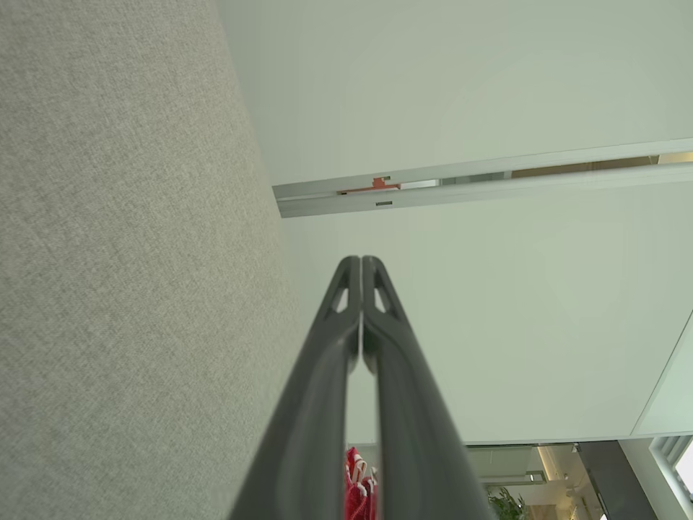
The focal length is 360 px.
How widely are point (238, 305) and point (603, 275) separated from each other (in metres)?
0.847

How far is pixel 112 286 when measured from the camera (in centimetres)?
17.9

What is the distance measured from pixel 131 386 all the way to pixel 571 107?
76.1 cm

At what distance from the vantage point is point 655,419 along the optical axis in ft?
3.500

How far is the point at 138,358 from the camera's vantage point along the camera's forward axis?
0.193 meters

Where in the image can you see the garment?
[356,484]

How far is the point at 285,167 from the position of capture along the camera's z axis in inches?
28.55

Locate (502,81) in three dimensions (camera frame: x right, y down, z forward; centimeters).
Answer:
(27.7, -31.7, 60.5)

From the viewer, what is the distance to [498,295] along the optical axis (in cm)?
85.0

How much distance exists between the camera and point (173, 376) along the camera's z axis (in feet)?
0.719

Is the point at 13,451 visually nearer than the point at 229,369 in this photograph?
Yes

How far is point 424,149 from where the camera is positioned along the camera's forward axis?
26.93 inches

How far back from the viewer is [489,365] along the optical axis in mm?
985

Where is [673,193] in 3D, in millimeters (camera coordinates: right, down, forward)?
(665, -135, 685)

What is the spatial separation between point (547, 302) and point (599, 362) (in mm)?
284

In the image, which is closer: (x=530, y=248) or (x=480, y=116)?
(x=480, y=116)

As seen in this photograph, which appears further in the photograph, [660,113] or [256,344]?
[660,113]

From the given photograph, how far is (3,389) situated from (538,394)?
119.6 centimetres
